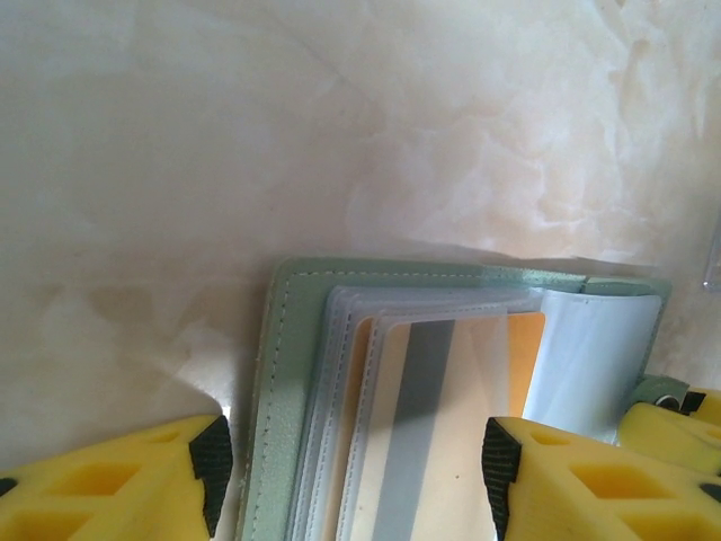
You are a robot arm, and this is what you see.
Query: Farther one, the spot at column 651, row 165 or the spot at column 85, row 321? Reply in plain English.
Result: The spot at column 651, row 165 is further.
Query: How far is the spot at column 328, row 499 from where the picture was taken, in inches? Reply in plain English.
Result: 3.7 in, roughly.
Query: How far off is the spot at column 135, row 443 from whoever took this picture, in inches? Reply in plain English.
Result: 2.9 in or so.
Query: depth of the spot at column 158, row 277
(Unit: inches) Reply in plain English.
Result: About 3.1 in.
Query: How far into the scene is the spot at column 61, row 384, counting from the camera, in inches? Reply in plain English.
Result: Close to 2.9 in.
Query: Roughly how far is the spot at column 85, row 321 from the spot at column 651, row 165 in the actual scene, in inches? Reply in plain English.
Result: About 6.7 in, straight-line.
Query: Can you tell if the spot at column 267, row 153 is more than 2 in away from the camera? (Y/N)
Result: Y
